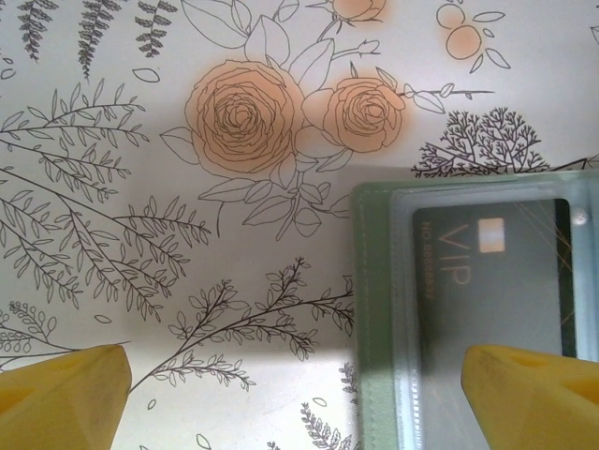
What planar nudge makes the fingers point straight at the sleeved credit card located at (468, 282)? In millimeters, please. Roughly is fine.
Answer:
To point right at the sleeved credit card located at (468, 282), I need to shift 52 mm to the right and 3 mm up.
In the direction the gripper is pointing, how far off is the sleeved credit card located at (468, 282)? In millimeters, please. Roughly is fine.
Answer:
The approach depth from the fingertips to the sleeved credit card located at (468, 282) is about 29 mm.
